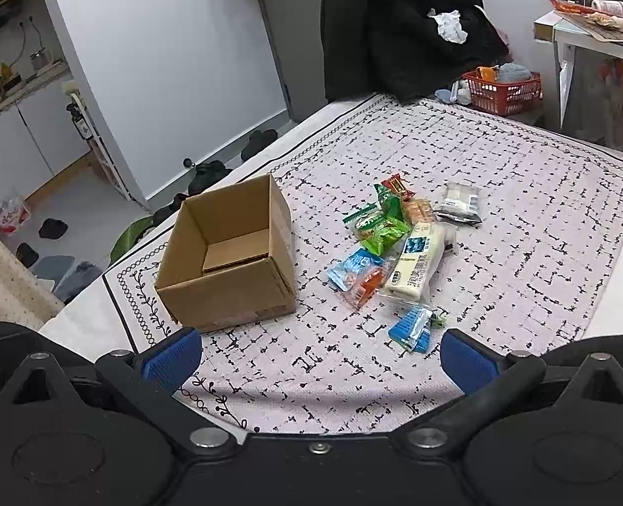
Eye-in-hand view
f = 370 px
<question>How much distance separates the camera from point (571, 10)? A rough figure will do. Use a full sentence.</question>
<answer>The range from the camera to point (571, 10) is 0.5 meters.</answer>
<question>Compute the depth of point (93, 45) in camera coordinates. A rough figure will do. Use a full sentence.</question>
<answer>From the viewpoint of this photo, point (93, 45) is 1.1 meters away.</answer>
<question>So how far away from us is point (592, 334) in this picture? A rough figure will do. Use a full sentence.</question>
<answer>From the lens, point (592, 334) is about 0.3 meters away.</answer>
